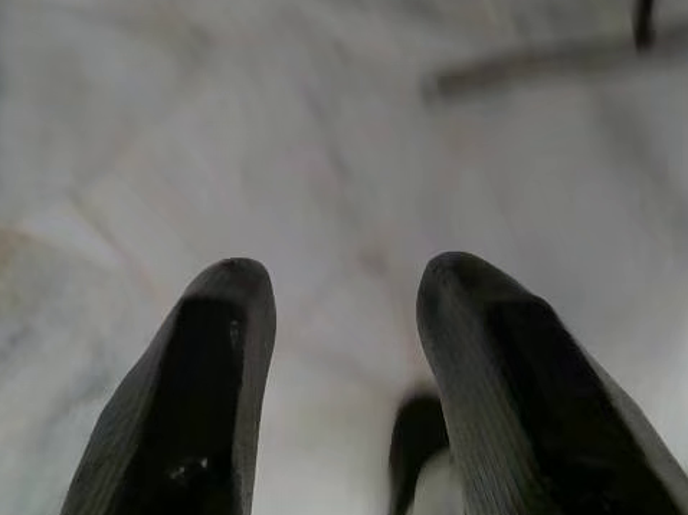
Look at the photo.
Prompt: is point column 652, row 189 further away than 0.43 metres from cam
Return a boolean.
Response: true

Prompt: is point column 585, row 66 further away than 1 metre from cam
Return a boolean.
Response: false

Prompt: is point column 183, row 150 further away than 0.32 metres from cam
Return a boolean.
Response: true

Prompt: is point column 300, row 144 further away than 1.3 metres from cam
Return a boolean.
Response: false

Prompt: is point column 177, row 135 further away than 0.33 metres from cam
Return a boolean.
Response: true

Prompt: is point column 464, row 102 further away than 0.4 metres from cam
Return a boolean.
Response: true

